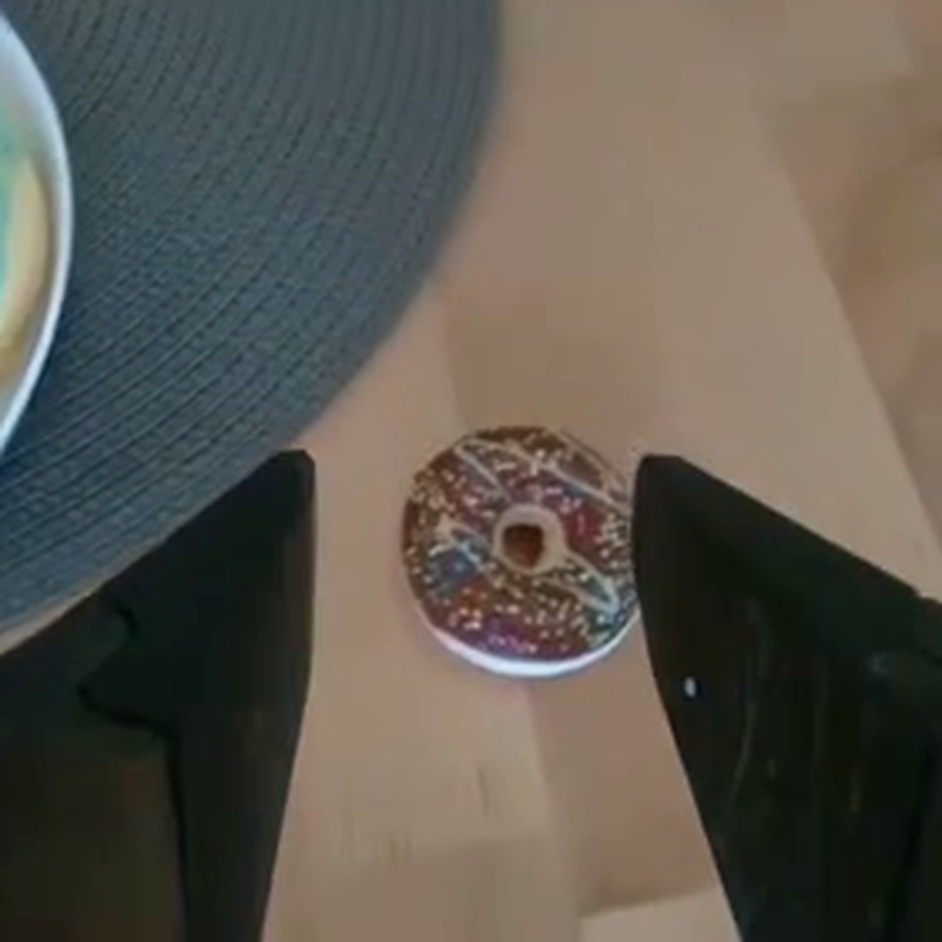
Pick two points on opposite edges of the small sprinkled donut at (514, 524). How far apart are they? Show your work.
Real size ≈ 4.8 cm
Edges: (519, 427), (519, 675)
Size in the image = 675 − 427 = 248 px
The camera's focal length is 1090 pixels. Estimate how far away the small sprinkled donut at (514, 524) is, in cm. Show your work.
Depth = focal length × real size / size in the image = 1090 × 4.8 / 248 = 21.1 cm
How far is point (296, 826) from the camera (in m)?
0.202
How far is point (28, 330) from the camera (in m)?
0.218
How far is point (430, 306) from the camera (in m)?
0.248
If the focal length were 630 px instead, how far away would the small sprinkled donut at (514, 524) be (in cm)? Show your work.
Depth = focal length × real size / size in the image = 630 × 4.8 / 248 = 12.2 cm
